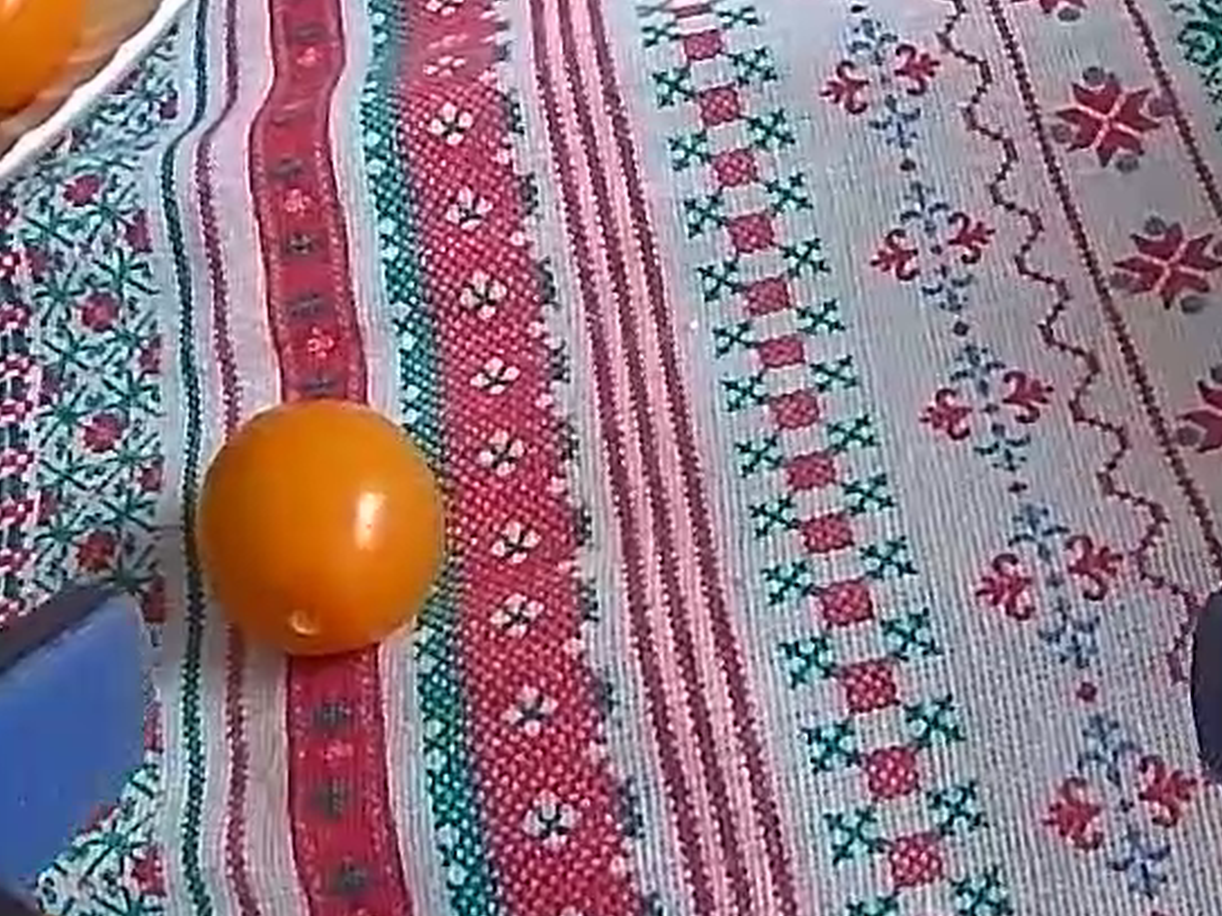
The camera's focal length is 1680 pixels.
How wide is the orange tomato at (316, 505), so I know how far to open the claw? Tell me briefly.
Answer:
0.033 metres or so.
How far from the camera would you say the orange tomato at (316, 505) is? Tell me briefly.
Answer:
I'd estimate 0.207 metres.
